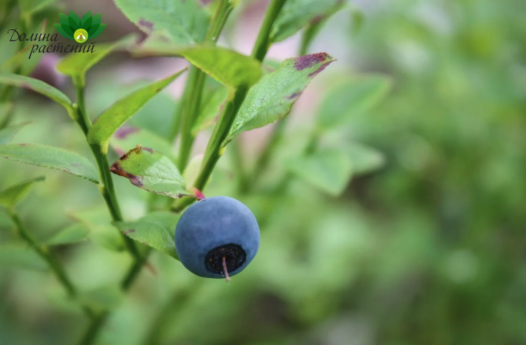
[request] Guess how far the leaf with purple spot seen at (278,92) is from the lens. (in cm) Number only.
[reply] 7.0
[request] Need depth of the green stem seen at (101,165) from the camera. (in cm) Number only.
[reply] 7.3
